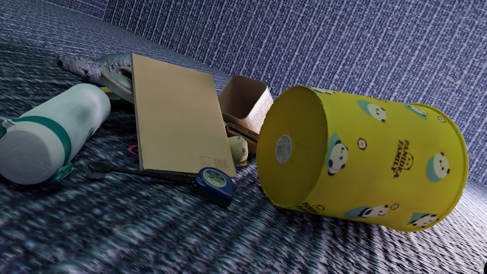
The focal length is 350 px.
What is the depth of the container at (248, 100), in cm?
70.8
